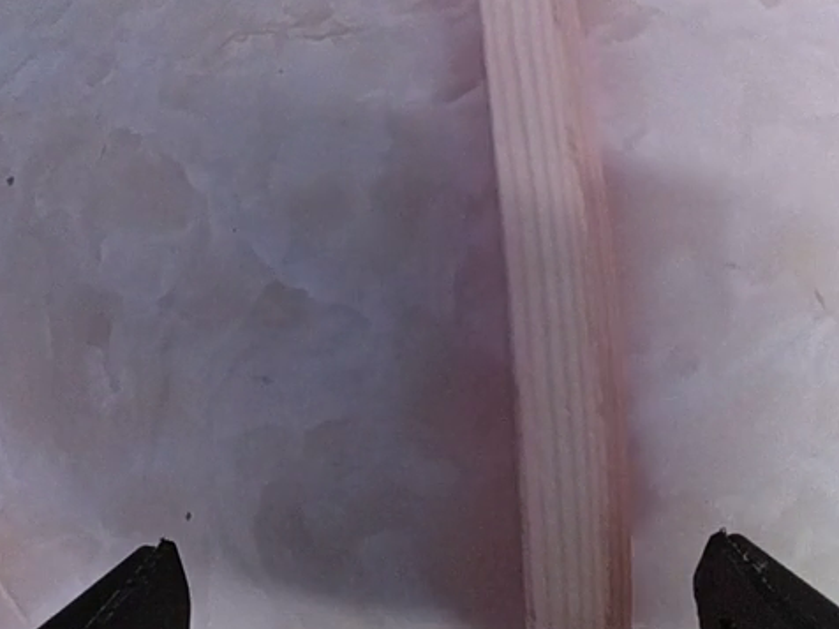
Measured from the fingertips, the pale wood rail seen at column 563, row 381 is 1.6in away.
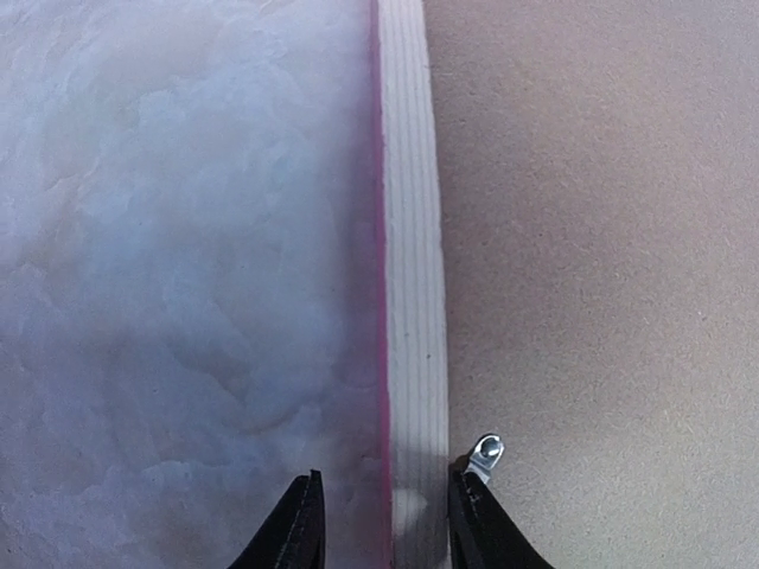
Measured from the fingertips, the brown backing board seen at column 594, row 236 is 3.9in away.
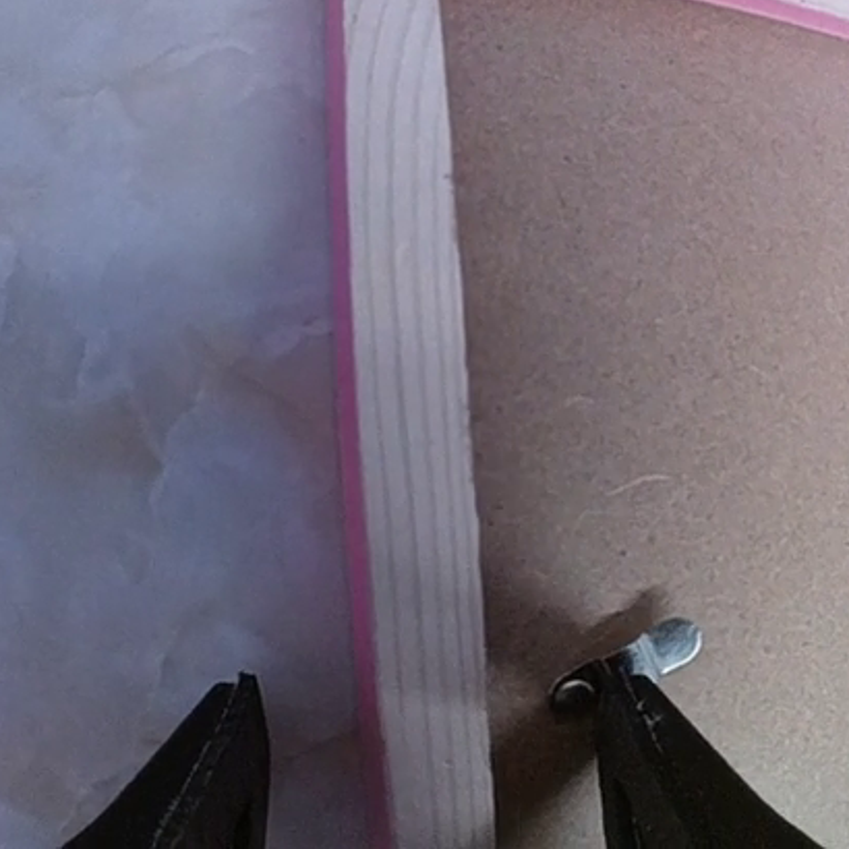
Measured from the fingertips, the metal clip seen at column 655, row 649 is 1.6in away.
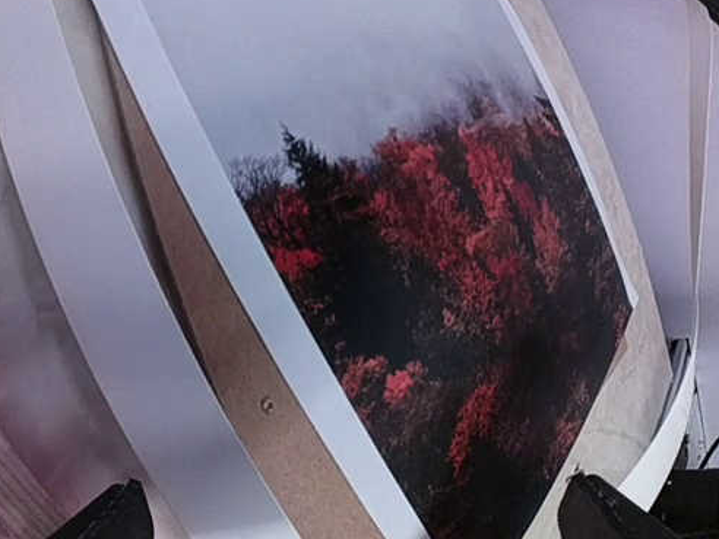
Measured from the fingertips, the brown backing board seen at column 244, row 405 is 2.4in away.
